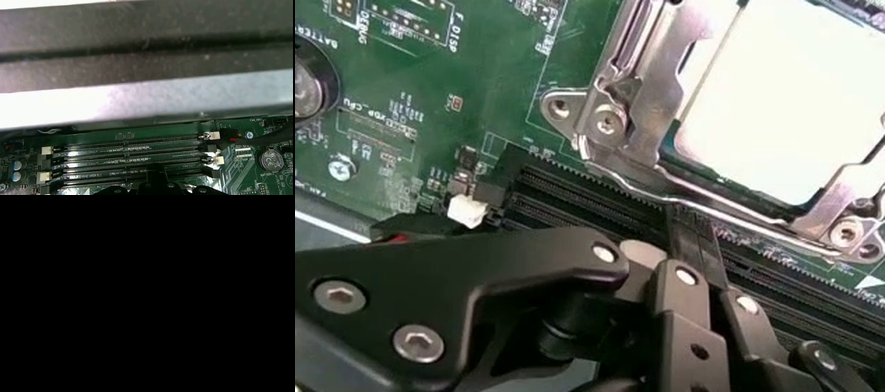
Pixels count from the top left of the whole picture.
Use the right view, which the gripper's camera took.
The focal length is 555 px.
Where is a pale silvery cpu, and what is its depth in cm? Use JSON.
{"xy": [794, 86], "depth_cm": 12.1}
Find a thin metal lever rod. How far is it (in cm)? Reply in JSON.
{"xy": [745, 210], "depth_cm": 14.7}
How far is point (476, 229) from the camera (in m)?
0.15
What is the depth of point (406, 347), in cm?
7.1
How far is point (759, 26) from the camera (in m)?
0.11
